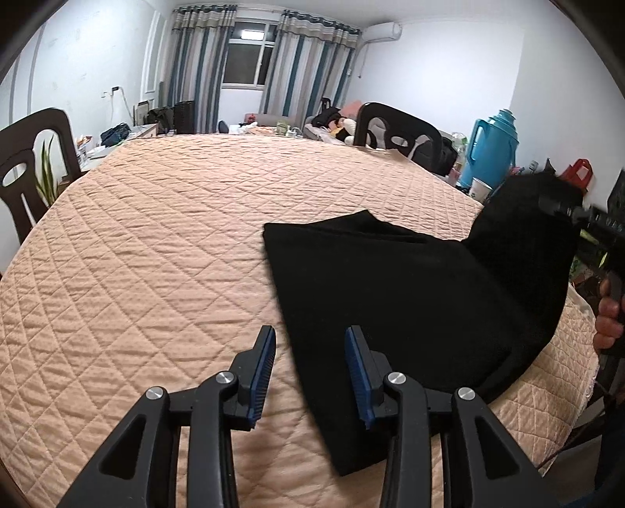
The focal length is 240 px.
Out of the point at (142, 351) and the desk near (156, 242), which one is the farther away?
desk near (156, 242)

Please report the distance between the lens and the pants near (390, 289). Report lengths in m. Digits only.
0.190

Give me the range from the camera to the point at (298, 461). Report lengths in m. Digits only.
0.094

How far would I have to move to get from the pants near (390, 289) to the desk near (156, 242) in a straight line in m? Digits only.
0.214

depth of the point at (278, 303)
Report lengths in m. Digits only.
0.169

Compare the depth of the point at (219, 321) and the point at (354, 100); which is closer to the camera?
point at (219, 321)

